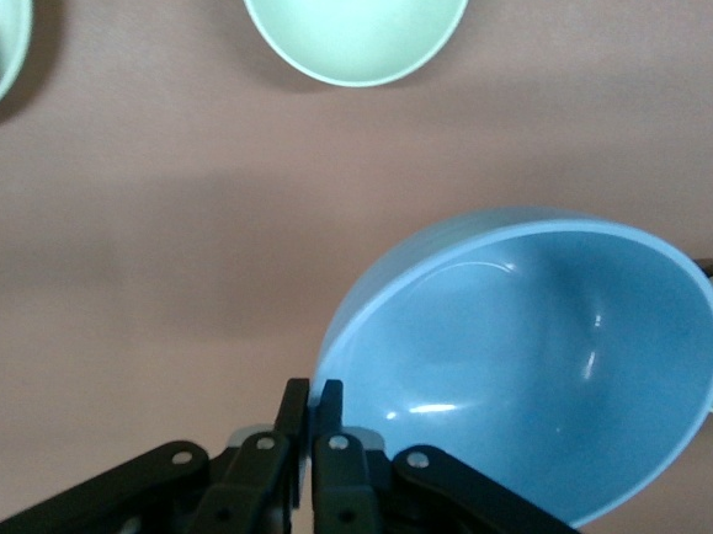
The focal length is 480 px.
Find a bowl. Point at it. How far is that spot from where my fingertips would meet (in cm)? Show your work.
Where the fingertips would meet: at (313, 424), depth ≈ 16.4 cm
Bowl: at (543, 343), depth ≈ 19.3 cm
Forward = object depth − fingertip depth = 19.3 − 16.4 = 2.9 cm
Right of the fingertips ≈ 9.1 cm
Down from the fingertips ≈ -2.2 cm
Straight-line distance = √(forward² + right² + down²) = √(2.9² + 9.1² + (-2.2)²) = 9.8 cm
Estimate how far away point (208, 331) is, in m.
0.403
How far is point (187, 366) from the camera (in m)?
0.412
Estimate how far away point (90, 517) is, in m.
0.090
